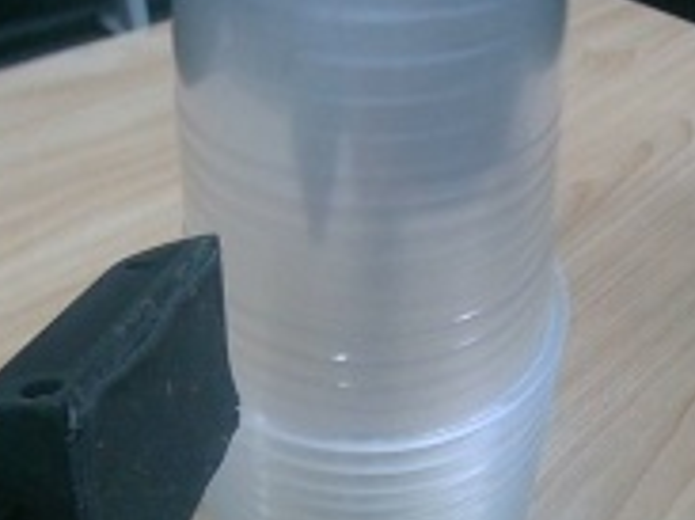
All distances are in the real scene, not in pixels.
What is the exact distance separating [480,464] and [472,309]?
0.033 meters

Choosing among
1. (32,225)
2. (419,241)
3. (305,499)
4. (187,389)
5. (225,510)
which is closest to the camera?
(187,389)

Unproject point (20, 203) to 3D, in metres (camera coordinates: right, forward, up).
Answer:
(-0.125, 0.336, 0.022)

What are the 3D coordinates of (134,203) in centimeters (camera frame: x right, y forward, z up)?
(-8.2, 33.4, 2.2)

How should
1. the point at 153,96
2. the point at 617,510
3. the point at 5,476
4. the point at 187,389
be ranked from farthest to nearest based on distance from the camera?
the point at 153,96 → the point at 617,510 → the point at 187,389 → the point at 5,476

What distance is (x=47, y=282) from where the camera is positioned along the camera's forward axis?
0.976ft

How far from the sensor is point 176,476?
8.6 cm

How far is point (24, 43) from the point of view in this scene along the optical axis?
1.832 meters

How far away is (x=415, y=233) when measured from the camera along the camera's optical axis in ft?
0.366

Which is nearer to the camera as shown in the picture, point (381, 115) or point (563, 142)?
point (381, 115)

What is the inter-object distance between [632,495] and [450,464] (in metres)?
0.111

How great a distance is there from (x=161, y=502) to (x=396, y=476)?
0.059 metres

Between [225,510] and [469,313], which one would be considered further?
[225,510]

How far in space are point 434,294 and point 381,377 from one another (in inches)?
0.64

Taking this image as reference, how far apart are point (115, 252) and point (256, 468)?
0.182m

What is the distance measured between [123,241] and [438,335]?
217 millimetres

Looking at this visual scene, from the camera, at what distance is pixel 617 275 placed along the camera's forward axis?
293 mm

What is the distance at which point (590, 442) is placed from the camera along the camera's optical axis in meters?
0.235

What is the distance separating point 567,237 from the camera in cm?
31.0

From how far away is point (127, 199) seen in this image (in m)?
0.336

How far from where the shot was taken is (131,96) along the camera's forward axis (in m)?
0.403

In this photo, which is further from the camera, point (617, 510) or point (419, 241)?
point (617, 510)

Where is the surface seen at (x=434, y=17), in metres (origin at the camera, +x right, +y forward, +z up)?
(0.010, 0.096, 0.028)
